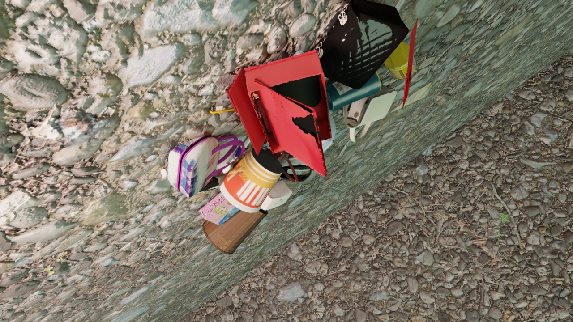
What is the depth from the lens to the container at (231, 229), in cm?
126.3
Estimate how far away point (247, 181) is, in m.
0.960
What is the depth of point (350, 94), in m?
0.907
